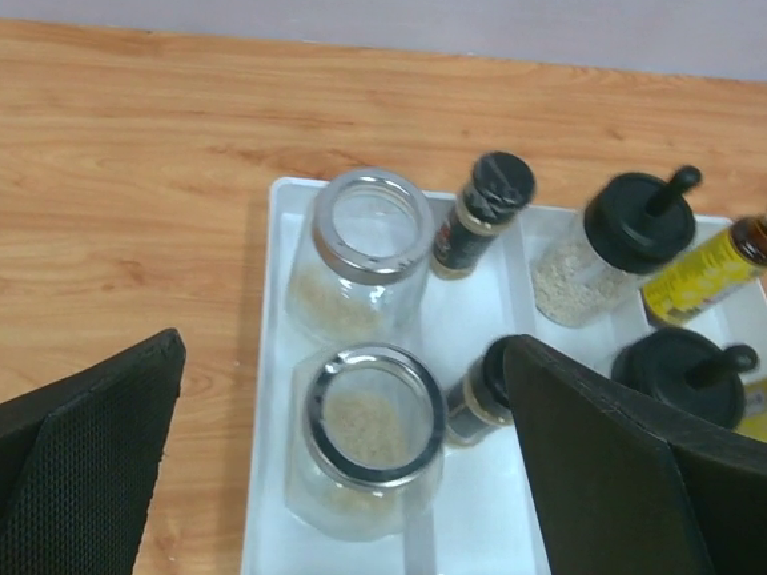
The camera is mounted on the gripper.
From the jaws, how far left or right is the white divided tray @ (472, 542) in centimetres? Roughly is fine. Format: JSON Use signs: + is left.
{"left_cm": -8}

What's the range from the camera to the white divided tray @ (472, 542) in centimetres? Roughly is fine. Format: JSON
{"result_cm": 35}

